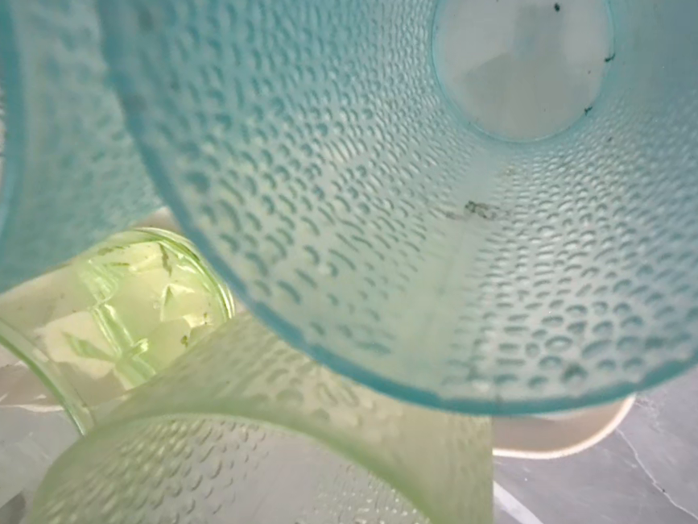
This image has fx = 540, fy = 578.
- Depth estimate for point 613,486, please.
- 0.191 metres.
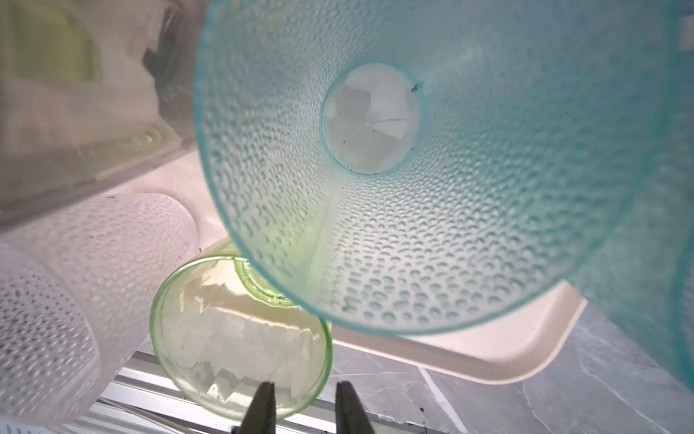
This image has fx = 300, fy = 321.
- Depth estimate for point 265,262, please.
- 0.063 metres.
